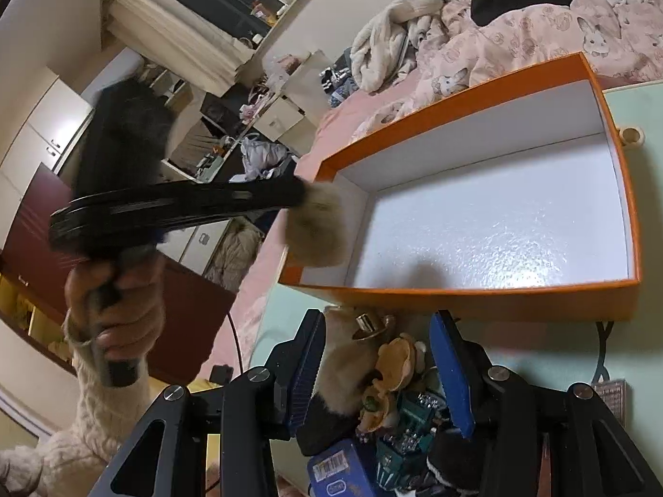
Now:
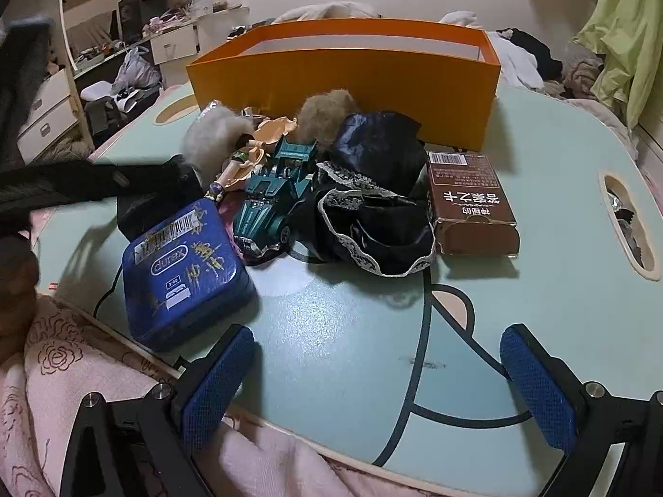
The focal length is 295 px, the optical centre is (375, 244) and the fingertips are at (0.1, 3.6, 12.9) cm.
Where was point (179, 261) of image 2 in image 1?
[342, 491]
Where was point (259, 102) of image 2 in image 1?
[374, 307]
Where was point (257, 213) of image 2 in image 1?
[387, 475]
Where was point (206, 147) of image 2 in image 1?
[341, 397]
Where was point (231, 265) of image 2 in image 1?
out of view
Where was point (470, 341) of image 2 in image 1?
out of view
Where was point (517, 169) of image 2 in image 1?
out of view
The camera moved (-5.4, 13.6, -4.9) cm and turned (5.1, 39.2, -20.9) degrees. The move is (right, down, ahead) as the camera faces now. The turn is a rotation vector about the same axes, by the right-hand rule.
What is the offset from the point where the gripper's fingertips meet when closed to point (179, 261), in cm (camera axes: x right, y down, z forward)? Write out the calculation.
Match in image 1: (342, 491)
Lens distortion: too large to triangulate
Estimated depth ≈ 11.0 cm
Right of the camera ≈ -8.7 cm
Down from the camera ≈ 0.8 cm
Offset = (right, down, depth) - fingertips = (-8.7, 0.8, 11.0) - (0.1, 3.6, 12.9) = (-8.8, -2.8, -1.9) cm
If I closed now, would that point be between the fingertips? no
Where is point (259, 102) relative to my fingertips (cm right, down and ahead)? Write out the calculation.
Match in image 1: (374, 307)
Lens distortion: too large to triangulate
Estimated depth ≈ 19.1 cm
Right of the camera ≈ -8.7 cm
Down from the camera ≈ -10.6 cm
Offset = (right, down, depth) - fingertips = (-8.7, -10.6, 19.1) - (0.1, 3.6, 12.9) = (-8.8, -14.2, 6.2) cm
If I closed now, would that point be between the fingertips? no
